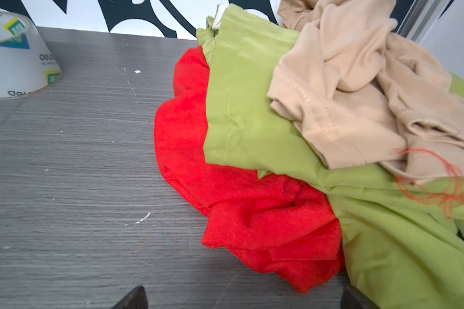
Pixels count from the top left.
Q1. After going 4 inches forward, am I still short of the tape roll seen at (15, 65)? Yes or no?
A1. yes

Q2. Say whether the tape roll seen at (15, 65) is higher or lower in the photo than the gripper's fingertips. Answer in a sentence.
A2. The tape roll seen at (15, 65) is higher in the photo.

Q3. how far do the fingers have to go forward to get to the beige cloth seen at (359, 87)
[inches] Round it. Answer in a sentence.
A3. The beige cloth seen at (359, 87) lies ahead of the gripper tips, along the gripper axis, by 4 inches.

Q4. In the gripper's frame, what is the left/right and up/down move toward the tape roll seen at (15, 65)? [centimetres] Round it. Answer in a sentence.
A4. To center the tape roll seen at (15, 65) on the tool axis, the gripper moves 24 centimetres to the left and 9 centimetres up.

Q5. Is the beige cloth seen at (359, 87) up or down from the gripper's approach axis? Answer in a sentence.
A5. In the tool frame, the vertical direction toward the beige cloth seen at (359, 87) is up.

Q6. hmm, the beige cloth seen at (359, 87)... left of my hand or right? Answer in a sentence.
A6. In the photo, the beige cloth seen at (359, 87) is found to the right of the gripper.

